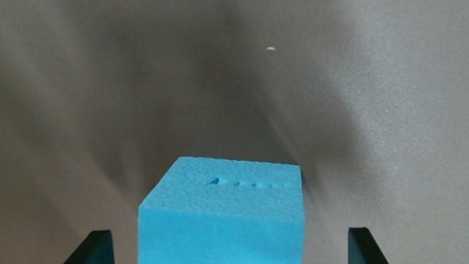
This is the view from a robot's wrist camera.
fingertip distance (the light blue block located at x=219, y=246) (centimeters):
3.5
